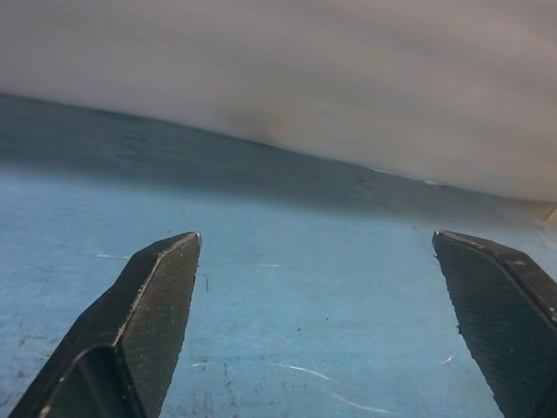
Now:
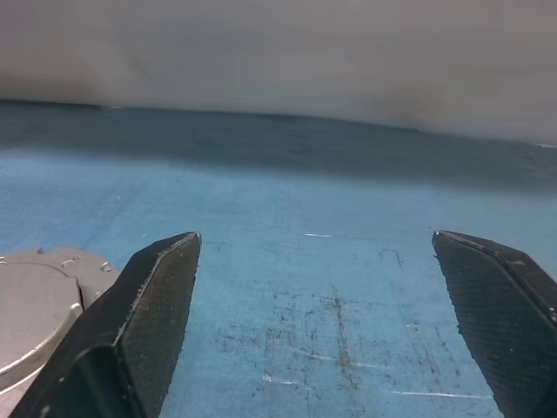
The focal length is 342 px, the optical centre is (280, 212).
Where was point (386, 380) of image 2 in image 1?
out of view
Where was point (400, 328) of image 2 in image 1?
[182, 370]
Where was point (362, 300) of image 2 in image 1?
hidden
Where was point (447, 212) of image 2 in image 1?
[273, 230]
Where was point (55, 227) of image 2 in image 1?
out of view
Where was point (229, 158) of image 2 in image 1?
[30, 158]
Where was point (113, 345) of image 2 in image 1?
on the gripper
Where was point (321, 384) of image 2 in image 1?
out of view
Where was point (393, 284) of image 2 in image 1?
[190, 315]
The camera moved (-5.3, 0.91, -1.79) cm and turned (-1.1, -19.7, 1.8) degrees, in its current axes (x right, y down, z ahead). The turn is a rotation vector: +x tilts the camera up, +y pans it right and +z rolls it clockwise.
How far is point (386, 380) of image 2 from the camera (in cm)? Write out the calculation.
Same point in image 1: out of view, so can't triangulate
Depth ≈ 15.9 cm
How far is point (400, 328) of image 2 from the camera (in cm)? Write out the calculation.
Same point in image 1: (182, 370)
Lens distortion: small
Corrected for the turn = (182, 370) rotated by (1.1, 19.7, -1.8) degrees = (307, 358)
Shift in x = 307 - 400 = -93 px
Pixels from centre = 307 - 280 = 27 px
Depth = (focal length × move right - pixels from centre × move ahead) / shift = (342 × (-5.3) - 27 × (-1.79)) / (-93) = (-1812.6 - (-48.33)) / (-93) = -1764.27 / (-93) = 19.0 cm
